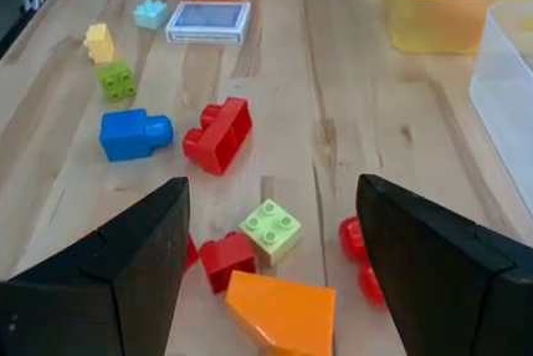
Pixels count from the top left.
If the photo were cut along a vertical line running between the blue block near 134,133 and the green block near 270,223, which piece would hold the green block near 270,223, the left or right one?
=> right
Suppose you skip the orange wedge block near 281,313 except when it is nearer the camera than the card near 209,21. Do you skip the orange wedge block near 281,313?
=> no
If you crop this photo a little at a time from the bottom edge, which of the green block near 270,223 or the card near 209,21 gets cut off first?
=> the green block
